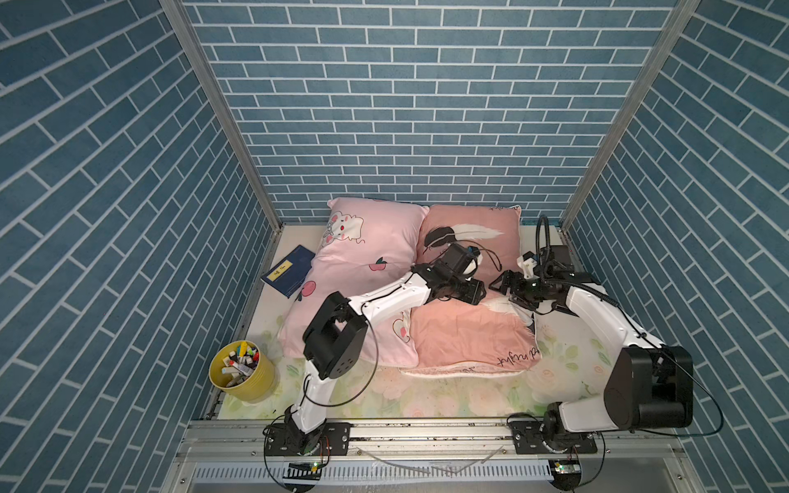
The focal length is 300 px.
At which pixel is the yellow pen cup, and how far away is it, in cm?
(240, 368), 73.2 cm
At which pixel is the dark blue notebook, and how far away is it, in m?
(288, 276), 1.061 m
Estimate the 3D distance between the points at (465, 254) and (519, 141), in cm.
52.7
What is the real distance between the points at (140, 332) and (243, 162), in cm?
60.4
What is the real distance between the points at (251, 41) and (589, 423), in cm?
115.7
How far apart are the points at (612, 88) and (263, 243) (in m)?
1.268
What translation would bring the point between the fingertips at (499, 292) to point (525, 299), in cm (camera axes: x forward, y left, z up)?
-9.6, -4.0, -0.6
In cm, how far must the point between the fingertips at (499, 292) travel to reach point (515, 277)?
11.1
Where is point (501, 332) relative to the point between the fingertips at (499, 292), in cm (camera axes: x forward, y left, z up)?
0.6, -0.8, -11.9
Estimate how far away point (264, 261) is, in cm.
117.1
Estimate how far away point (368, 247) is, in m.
1.013
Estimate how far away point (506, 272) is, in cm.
80.4
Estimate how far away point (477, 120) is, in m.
0.936
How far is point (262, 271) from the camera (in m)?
1.145
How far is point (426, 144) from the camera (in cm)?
100.0
